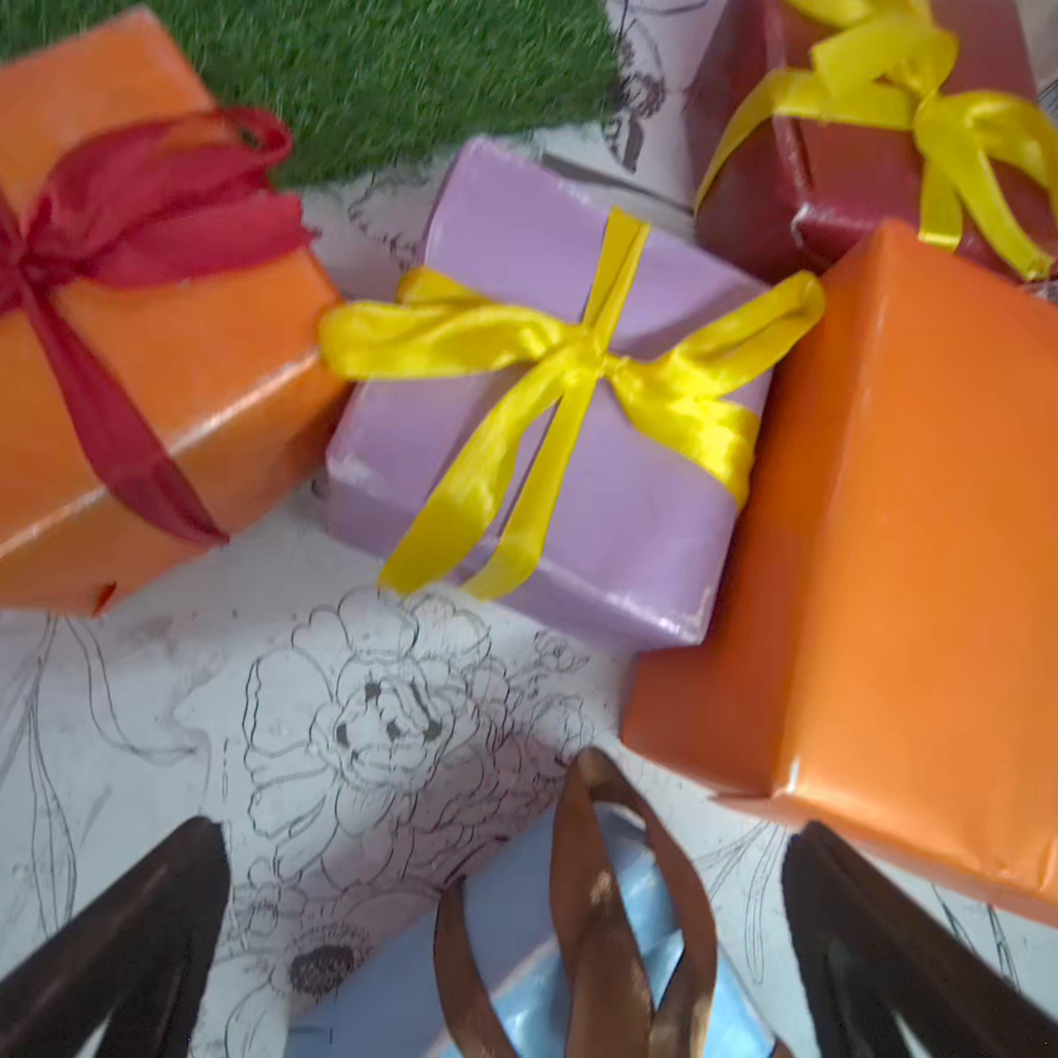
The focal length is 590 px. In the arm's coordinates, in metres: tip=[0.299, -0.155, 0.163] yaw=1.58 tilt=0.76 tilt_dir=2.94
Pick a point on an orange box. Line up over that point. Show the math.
Orange box: at (946, 685)
Where the gripper would land: (440, 756)
Offset right in the picture: about 0.130 m
Offset up in the picture: about 0.024 m
Picture right, in the arm's axes = (cos(yaw), sin(yaw)) = (cos(1.58), sin(1.58)) = (-0.009, 1.000)
Picture up, in the arm's axes = (-sin(yaw), cos(yaw)) = (-1.000, -0.009)
Move = offset right * picture right + offset up * picture up = 0.130 * (-0.009, 1.000) + 0.024 * (-1.000, -0.009) = (-0.025, 0.130) m
New position = tip + move = (0.299, -0.155) + (-0.025, 0.130) = (0.274, -0.025) m
Distance to move = sqrt((-0.025)^2 + 0.130^2) = 0.132 m
Lined up before moving (within 0.02 m)? 0.132 >= 0.02, so no
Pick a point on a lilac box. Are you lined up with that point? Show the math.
Lilac box: at (622, 585)
Where the gripper would land: (440, 756)
Offset right in the picture: about 0.050 m
Offset up in the picture: about 0.054 m
Picture right, in the arm's axes = (cos(yaw), sin(yaw)) = (cos(1.58), sin(1.58)) = (-0.009, 1.000)
Picture up, in the arm's axes = (-sin(yaw), cos(yaw)) = (-1.000, -0.009)
Move = offset right * picture right + offset up * picture up = 0.050 * (-0.009, 1.000) + 0.054 * (-1.000, -0.009) = (-0.054, 0.050) m
New position = tip + move = (0.299, -0.155) + (-0.054, 0.050) = (0.245, -0.105) m
Distance to move = sqrt((-0.054)^2 + 0.050^2) = 0.074 m
Lined up (within 0.02 m)? 0.074 >= 0.02, so no
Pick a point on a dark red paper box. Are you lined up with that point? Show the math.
Dark red paper box: at (811, 182)
Where the gripper would land: (440, 756)
Offset right in the picture: about 0.138 m
Offset up in the picture: about 0.207 m
Picture right, in the arm's axes = (cos(yaw), sin(yaw)) = (cos(1.58), sin(1.58)) = (-0.009, 1.000)
Picture up, in the arm's axes = (-sin(yaw), cos(yaw)) = (-1.000, -0.009)
Move = offset right * picture right + offset up * picture up = 0.138 * (-0.009, 1.000) + 0.207 * (-1.000, -0.009) = (-0.208, 0.136) m
New position = tip + move = (0.299, -0.155) + (-0.208, 0.136) = (0.091, -0.019) m
Distance to move = sqrt((-0.208)^2 + 0.136^2) = 0.249 m
Lined up (within 0.02 m)? 0.249 >= 0.02, so no
